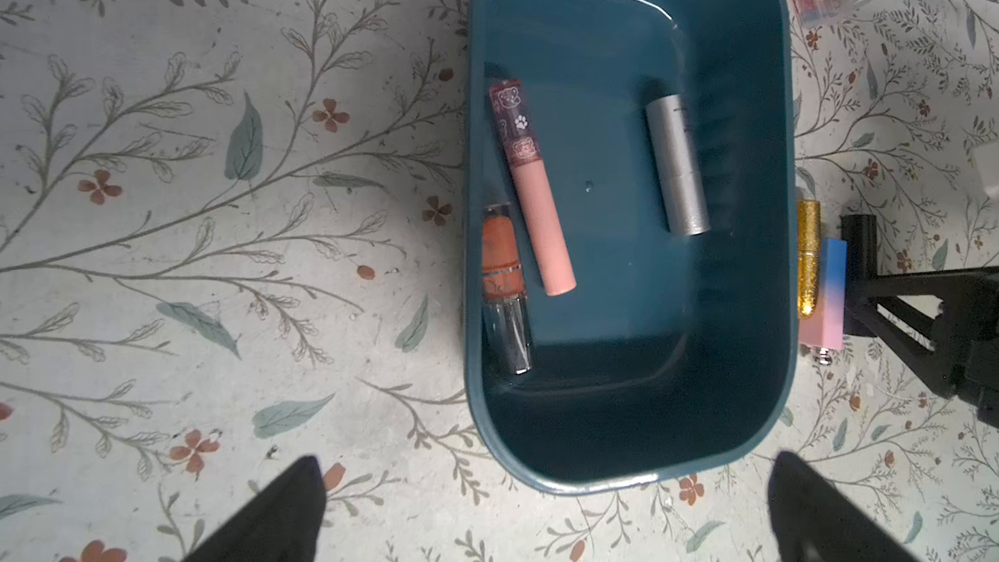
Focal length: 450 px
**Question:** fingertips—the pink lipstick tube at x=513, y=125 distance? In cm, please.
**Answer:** 15.5 cm.

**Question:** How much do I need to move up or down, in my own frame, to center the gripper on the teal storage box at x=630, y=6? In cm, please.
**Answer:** 7.5 cm up.

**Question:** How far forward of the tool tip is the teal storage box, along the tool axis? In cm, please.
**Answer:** 22.6 cm.

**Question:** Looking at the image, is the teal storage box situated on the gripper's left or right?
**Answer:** Right.

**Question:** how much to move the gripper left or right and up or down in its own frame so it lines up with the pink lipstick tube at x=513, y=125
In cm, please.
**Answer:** 1.4 cm left, 2.8 cm up.

